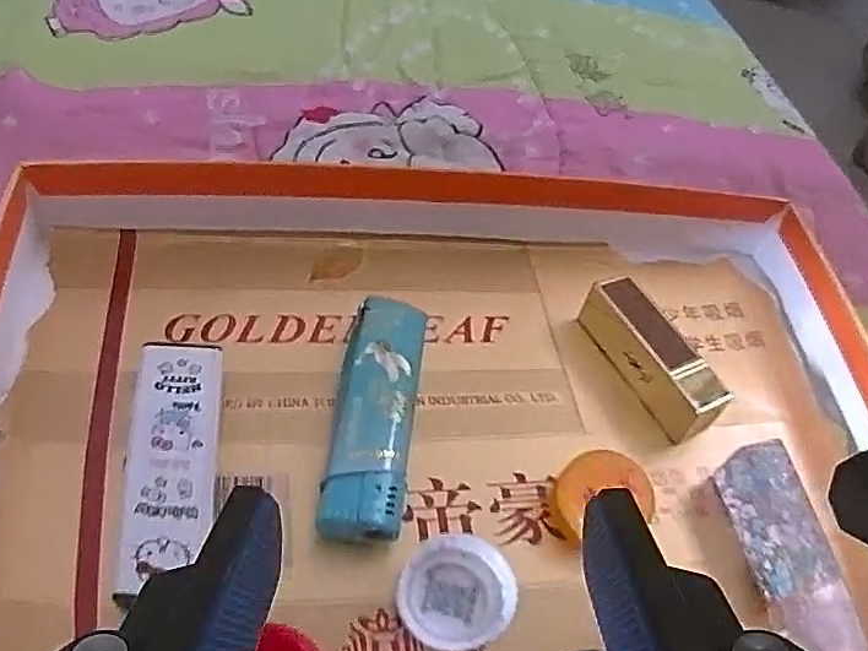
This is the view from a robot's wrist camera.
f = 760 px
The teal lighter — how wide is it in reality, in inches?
0.9 in
